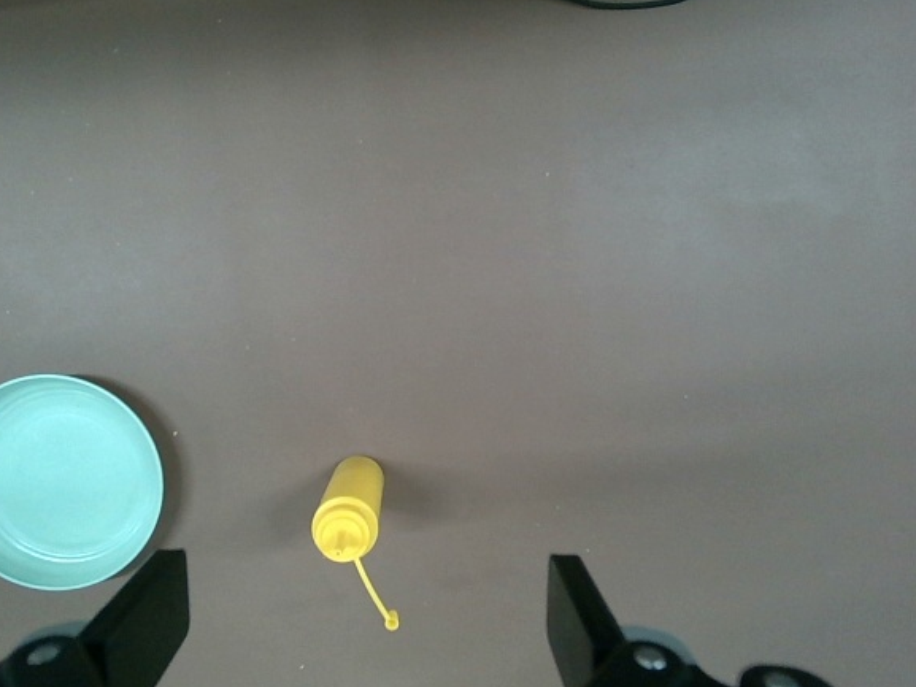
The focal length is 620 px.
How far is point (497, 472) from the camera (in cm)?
57.9
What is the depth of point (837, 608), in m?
0.593
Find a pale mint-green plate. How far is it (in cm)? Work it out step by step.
Position in the image: (51, 472)
Endpoints: (52, 375), (52, 589)
Apparent span = 589 - 375 = 214 px
Physical span ≈ 19.7 cm
Depth = focal length * physical span / apparent span = 620 * 19.7 / 214 = 57.1 cm
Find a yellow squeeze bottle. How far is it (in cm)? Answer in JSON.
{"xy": [343, 527], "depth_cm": 42.9}
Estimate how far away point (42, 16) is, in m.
0.547
